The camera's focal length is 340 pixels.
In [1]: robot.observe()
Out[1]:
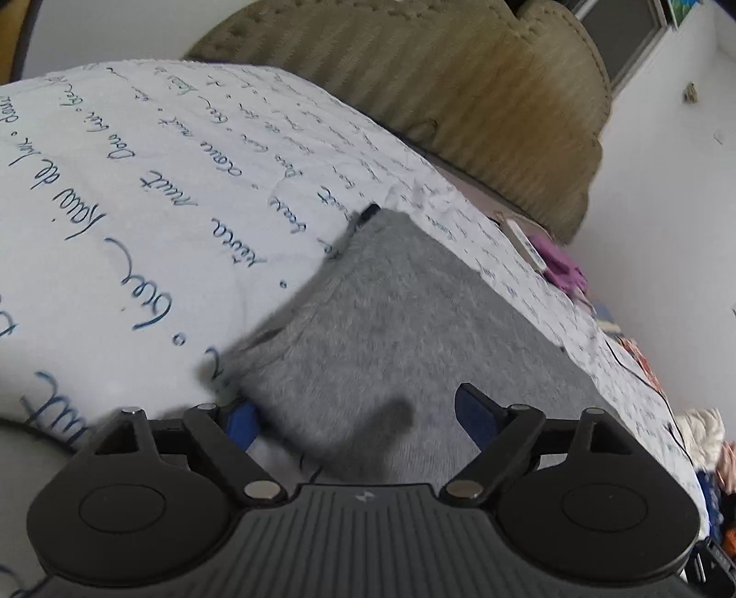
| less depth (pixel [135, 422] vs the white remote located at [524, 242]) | pixel [135, 422] |
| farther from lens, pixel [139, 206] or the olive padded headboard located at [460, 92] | olive padded headboard located at [460, 92] |
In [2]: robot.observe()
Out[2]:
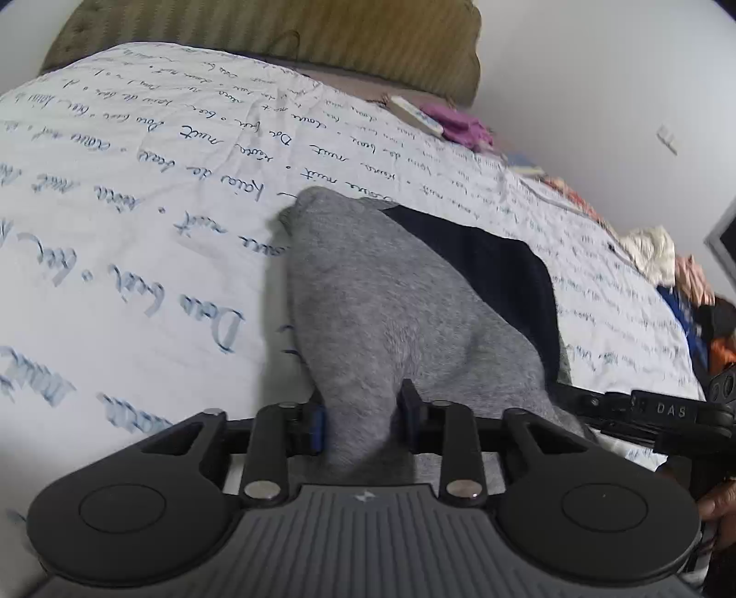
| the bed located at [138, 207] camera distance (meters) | 0.168 |
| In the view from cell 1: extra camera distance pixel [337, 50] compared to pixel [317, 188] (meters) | 0.322 |
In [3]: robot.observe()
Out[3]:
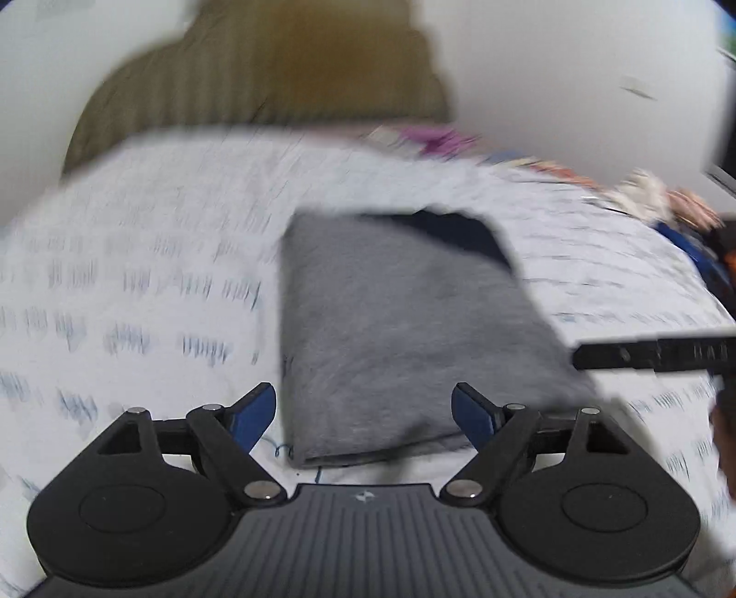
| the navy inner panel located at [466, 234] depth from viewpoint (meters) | 0.307 |
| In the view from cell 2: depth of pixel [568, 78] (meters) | 1.348 |
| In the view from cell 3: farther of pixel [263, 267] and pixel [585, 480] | pixel [263, 267] |
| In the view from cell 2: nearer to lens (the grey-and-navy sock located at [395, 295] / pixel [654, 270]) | grey-and-navy sock located at [395, 295] |
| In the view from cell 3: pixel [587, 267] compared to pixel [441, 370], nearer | pixel [441, 370] |
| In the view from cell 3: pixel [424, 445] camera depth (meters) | 0.160 |
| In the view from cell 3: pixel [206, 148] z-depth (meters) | 0.516 |
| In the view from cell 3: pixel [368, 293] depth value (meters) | 0.222 |
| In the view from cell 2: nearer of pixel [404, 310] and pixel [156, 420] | pixel [156, 420] |
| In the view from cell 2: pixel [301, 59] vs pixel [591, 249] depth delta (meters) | 0.255 |
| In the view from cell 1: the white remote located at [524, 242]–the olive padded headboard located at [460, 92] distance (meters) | 0.463 |
